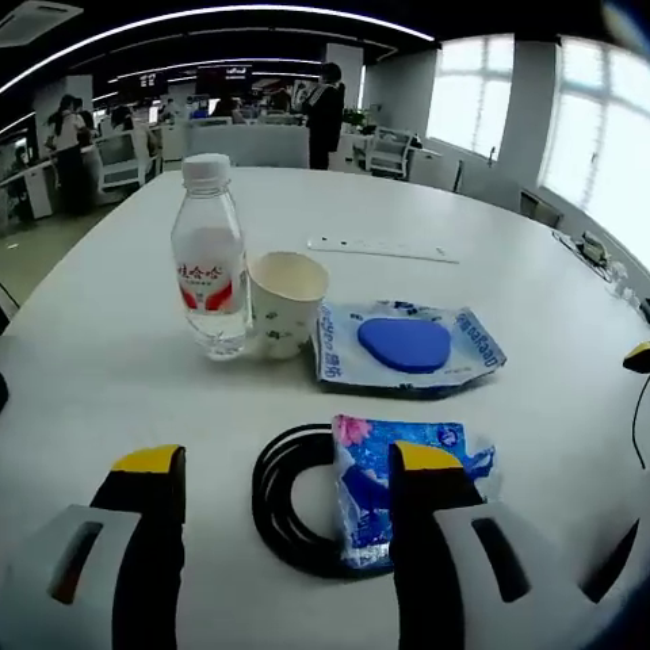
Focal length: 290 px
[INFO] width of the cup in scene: 5.2cm
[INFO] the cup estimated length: 9.4cm
